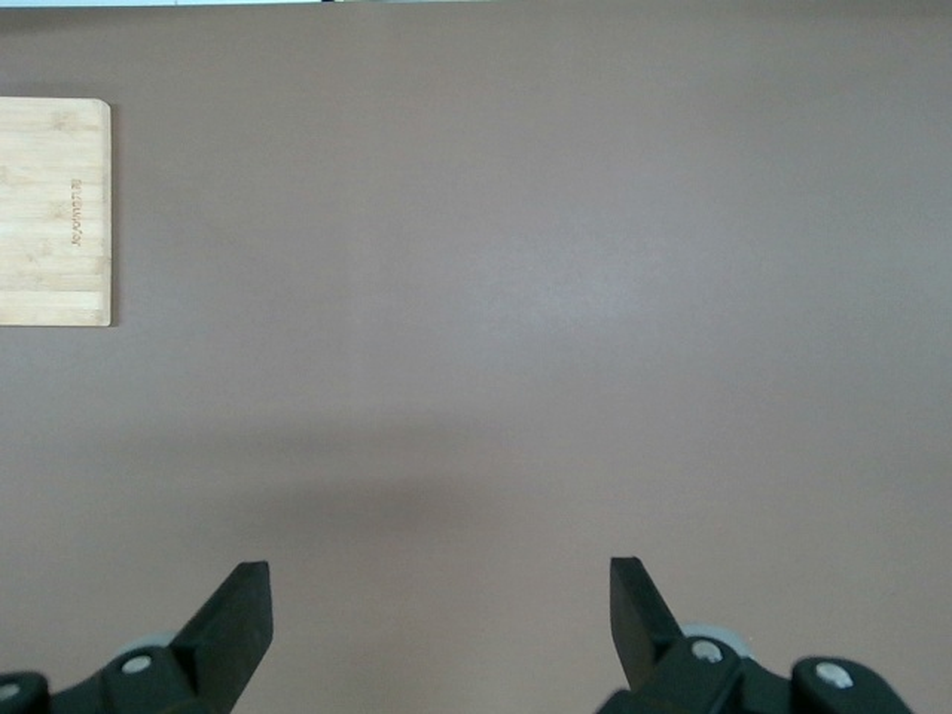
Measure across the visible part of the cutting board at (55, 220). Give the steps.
True size ≈ 24.0 cm
Edge pixels: (55, 98), (55, 325)
Apparent size = 325 - 98 = 227 px
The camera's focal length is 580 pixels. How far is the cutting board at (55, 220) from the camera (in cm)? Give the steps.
Depth = focal length × true size / apparent size = 580 × 24.0 / 227 = 61.3 cm
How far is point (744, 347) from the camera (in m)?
0.623
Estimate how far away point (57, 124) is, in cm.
60.5
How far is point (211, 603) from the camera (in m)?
0.132
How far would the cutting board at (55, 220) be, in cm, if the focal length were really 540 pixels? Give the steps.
Depth = focal length × true size / apparent size = 540 × 24.0 / 227 = 57.1 cm
